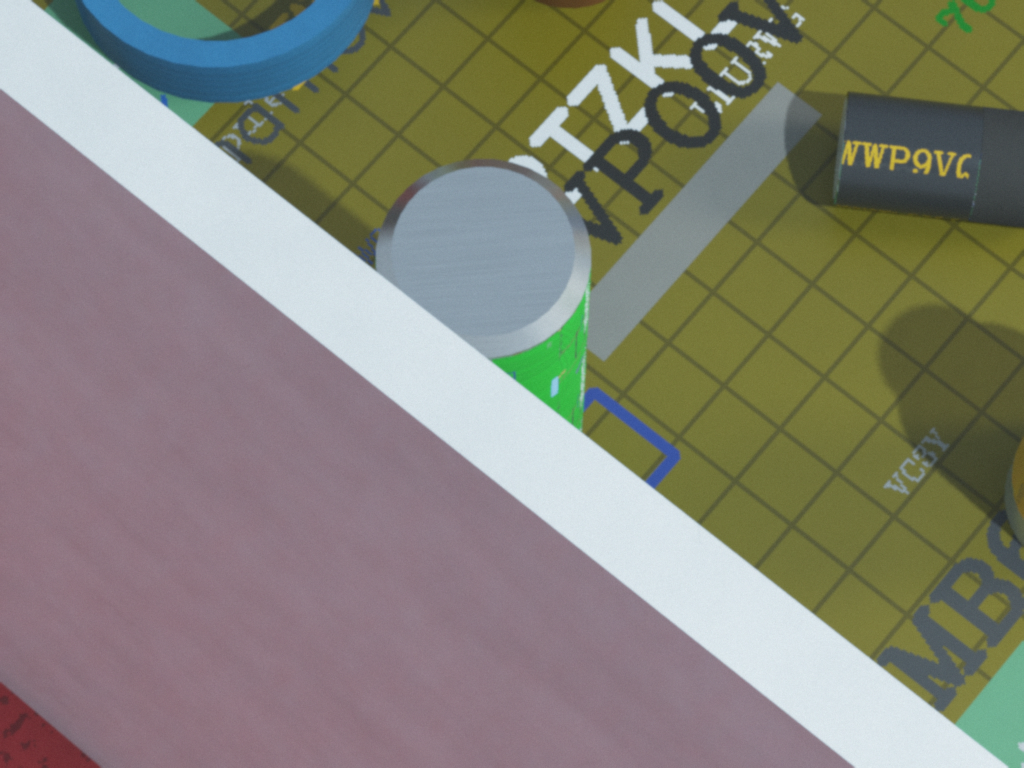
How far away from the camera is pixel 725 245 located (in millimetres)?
961

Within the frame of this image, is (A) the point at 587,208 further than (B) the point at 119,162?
Yes

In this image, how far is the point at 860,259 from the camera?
960 mm

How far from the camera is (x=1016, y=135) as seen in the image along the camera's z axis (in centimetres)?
93.7

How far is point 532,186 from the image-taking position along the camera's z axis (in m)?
0.822

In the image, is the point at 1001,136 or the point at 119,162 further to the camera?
the point at 1001,136

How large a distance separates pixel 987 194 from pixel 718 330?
3.35 inches

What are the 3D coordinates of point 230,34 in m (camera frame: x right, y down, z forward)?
(-0.083, -0.103, 0.985)

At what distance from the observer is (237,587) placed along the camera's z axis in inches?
39.61

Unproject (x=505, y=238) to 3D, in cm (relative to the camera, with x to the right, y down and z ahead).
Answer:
(-0.2, -3.6, 81.7)

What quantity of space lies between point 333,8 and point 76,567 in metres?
0.309

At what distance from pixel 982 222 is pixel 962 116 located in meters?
0.032

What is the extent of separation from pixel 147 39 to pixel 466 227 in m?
0.179

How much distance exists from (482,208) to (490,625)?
0.335 feet

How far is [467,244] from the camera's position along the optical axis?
81.6 cm

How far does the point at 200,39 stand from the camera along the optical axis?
985mm

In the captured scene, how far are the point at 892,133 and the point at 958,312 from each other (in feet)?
0.186

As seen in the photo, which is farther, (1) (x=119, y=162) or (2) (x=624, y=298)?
(2) (x=624, y=298)

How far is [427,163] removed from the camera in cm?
97.1

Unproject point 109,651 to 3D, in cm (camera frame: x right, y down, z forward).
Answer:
(-15.7, 10.4, 130.1)

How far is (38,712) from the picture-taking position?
163.6 cm
